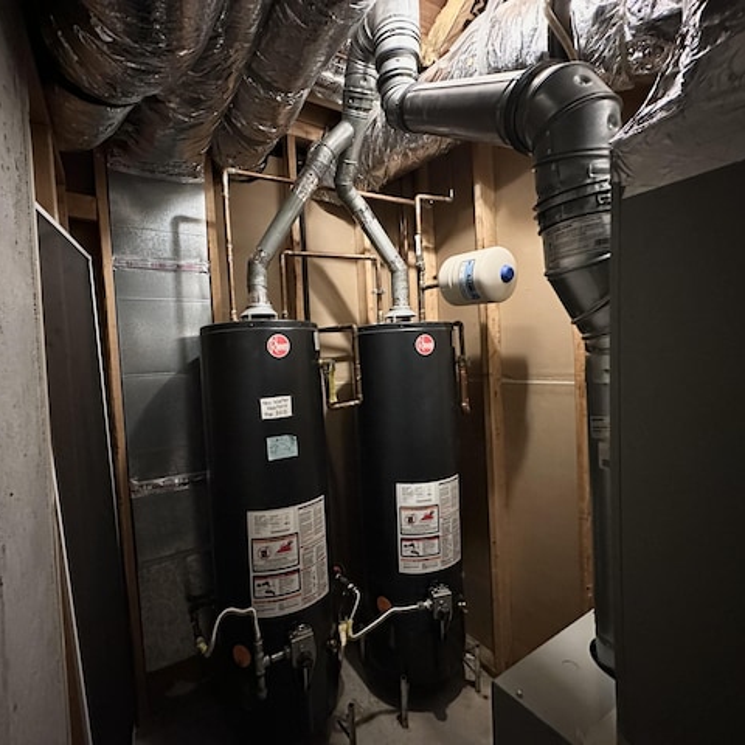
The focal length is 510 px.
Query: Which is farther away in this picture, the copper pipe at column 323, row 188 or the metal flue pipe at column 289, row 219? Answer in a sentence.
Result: I think the copper pipe.
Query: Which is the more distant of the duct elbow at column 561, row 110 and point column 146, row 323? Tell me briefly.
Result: Farther: point column 146, row 323
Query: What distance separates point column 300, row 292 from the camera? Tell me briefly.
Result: Depth: 2.74 m.
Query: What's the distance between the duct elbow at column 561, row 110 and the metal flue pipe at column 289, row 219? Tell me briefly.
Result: Estimated: 1.24 m.
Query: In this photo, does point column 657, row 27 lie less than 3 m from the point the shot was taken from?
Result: Yes.
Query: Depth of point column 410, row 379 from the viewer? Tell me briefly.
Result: Depth: 2.34 m.
